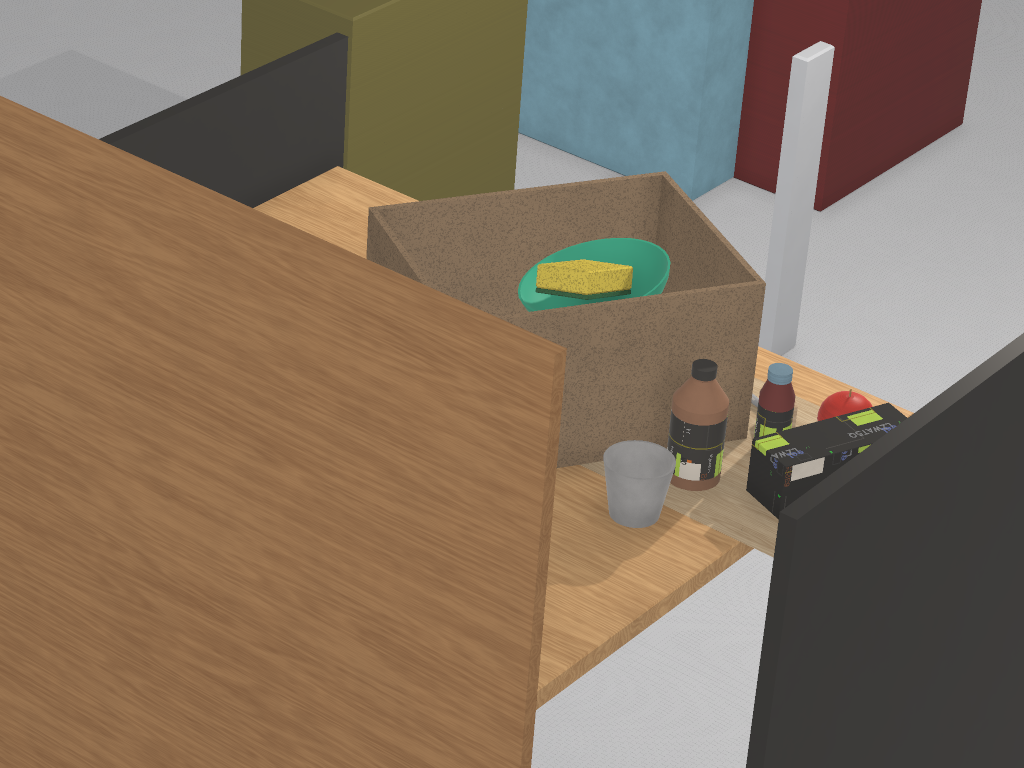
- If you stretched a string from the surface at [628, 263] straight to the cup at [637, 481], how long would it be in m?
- Just about 0.39 metres.
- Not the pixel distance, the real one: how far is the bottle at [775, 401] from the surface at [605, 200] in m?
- The distance is about 0.37 metres.
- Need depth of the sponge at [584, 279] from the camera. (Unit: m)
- The depth is 3.61 metres.
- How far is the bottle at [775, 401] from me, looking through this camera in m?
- Somewhere near 3.60 metres.
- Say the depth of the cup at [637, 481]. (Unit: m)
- It's about 3.45 metres away.
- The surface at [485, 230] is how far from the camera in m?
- Roughly 3.74 metres from the viewpoint.
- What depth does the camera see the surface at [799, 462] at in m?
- The surface at [799, 462] sits about 3.50 metres away.
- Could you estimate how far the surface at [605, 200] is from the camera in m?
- 3.79 metres from the camera.
